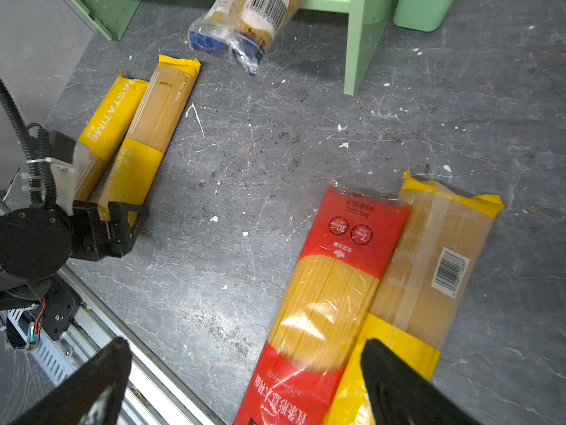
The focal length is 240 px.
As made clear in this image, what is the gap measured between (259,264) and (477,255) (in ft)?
0.73

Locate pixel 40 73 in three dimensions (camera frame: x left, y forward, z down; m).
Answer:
(0.557, 0.468, -0.299)

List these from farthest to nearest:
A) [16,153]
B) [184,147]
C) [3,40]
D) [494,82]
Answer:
[16,153] > [3,40] > [184,147] > [494,82]

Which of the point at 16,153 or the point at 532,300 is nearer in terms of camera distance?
the point at 532,300

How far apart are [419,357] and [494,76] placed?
0.30 metres

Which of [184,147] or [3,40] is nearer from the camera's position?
[184,147]

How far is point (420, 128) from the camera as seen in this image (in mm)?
310

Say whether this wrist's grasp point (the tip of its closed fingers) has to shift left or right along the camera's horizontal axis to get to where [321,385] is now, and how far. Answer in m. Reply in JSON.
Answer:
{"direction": "right", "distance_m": 0.048}

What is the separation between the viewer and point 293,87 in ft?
1.16

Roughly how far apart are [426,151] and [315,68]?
0.591 ft

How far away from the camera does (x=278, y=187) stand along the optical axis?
1.065 feet

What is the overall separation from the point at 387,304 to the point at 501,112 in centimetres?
23.7

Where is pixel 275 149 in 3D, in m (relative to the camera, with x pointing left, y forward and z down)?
(0.014, 0.337, -0.083)

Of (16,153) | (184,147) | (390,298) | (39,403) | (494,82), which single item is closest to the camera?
(39,403)

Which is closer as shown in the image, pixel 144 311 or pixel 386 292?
pixel 386 292

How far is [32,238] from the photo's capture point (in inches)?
7.78

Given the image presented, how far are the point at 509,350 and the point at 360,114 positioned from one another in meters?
0.27

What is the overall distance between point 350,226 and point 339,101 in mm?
166

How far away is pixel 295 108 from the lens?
0.34m

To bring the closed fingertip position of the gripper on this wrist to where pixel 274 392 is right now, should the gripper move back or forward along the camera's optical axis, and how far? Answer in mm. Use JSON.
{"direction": "forward", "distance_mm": 147}

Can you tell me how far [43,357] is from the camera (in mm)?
328

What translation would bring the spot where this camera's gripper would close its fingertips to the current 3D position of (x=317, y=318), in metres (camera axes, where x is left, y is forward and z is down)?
(-0.047, 0.160, 0.051)

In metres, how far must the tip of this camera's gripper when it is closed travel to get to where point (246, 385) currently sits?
0.24

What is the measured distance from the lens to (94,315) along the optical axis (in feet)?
1.11

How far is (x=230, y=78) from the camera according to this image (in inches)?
14.90

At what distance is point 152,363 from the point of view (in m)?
0.30

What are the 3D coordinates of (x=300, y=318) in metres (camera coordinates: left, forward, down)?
(-0.016, 0.258, 0.105)
